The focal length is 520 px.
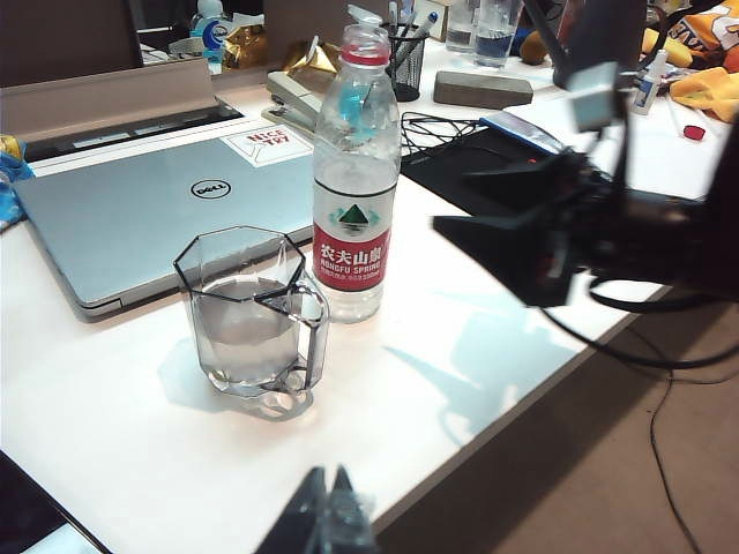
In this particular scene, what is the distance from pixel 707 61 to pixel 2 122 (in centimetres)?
126.3

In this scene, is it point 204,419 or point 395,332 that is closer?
point 204,419

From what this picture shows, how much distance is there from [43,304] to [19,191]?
0.161 metres

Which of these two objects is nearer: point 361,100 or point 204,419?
point 361,100

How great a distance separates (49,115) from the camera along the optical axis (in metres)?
0.667

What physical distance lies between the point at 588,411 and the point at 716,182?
45.34 inches

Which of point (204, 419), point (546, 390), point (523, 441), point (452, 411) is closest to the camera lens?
point (204, 419)

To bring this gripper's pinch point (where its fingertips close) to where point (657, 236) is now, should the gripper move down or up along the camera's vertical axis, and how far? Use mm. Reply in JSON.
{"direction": "up", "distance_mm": 63}

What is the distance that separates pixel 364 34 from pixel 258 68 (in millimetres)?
600

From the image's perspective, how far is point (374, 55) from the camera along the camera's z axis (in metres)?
0.318

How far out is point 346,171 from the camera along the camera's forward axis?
358mm

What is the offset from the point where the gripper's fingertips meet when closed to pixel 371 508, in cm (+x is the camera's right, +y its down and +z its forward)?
(0.4, 10.3, 22.8)

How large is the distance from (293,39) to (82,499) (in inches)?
28.72

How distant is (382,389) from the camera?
1.296 feet

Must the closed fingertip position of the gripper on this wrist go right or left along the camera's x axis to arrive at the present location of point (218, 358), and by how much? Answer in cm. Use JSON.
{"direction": "left", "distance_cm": 9.8}

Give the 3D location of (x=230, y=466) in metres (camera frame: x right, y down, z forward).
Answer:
(-0.095, 0.120, 0.336)

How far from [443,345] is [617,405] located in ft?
3.605

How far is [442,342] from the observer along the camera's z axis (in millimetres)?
439

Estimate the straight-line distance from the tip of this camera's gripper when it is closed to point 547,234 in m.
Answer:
0.247

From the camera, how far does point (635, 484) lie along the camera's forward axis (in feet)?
3.859

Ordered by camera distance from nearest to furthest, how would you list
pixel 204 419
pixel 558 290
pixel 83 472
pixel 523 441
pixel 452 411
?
pixel 558 290, pixel 83 472, pixel 204 419, pixel 452 411, pixel 523 441

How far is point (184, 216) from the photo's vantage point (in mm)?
511

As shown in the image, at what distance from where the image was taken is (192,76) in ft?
2.498

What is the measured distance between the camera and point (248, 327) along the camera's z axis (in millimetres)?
327

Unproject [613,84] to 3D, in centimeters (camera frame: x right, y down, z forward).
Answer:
(12.1, -10.0, 27.3)

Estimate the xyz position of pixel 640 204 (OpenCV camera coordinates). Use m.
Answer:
(0.154, -0.044, 0.311)
